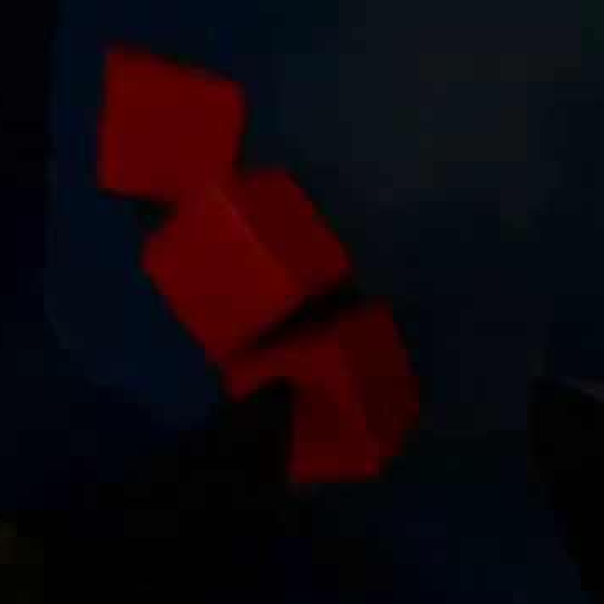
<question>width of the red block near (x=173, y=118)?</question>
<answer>1.1 in.</answer>
